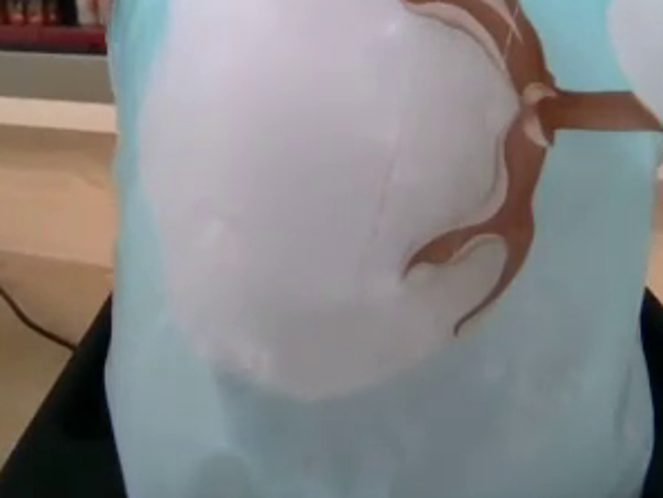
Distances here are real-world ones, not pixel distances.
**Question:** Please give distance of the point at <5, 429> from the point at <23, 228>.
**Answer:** roughly 0.253 m

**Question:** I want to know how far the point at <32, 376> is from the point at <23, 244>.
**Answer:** roughly 0.203 m

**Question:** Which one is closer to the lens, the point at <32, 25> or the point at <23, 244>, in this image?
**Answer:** the point at <23, 244>

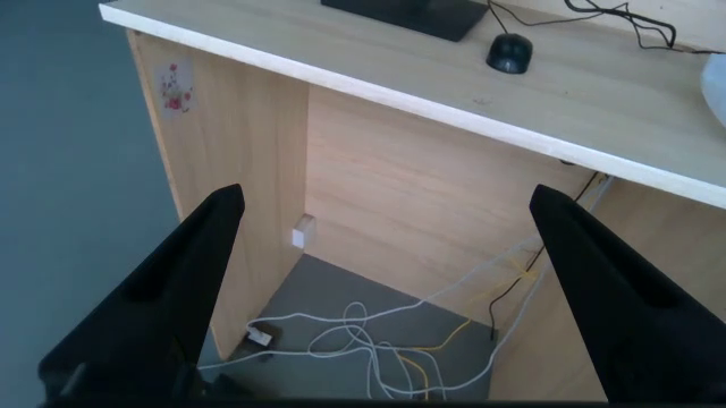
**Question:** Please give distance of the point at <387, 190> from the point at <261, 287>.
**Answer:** roughly 0.479 m

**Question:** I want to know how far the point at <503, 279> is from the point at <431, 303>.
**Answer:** roughly 0.275 m

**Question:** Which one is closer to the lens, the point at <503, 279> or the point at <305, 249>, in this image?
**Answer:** the point at <503, 279>

